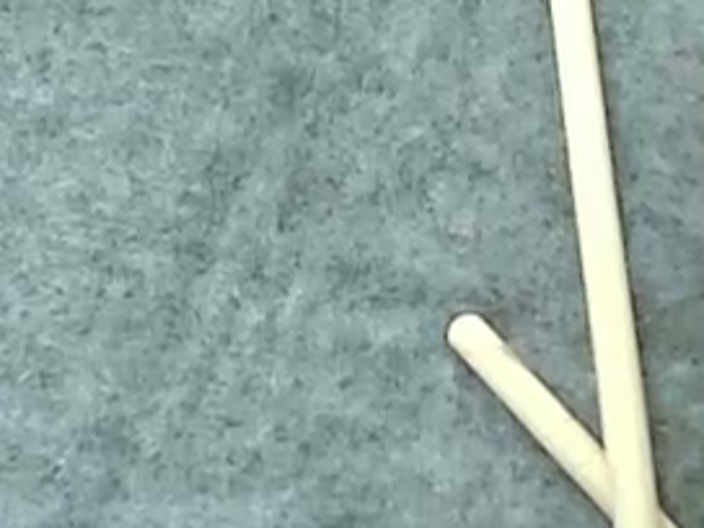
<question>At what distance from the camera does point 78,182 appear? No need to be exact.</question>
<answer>Looking through the camera, point 78,182 is about 16 centimeters away.</answer>
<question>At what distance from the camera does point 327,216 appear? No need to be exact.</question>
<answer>Looking through the camera, point 327,216 is about 16 centimeters away.</answer>
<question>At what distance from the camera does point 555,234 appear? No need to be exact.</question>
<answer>Looking through the camera, point 555,234 is about 16 centimeters away.</answer>
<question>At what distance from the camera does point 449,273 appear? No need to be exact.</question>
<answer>Looking through the camera, point 449,273 is about 16 centimeters away.</answer>
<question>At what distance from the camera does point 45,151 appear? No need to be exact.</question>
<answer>Looking through the camera, point 45,151 is about 17 centimeters away.</answer>
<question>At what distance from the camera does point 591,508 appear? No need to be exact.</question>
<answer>Looking through the camera, point 591,508 is about 15 centimeters away.</answer>
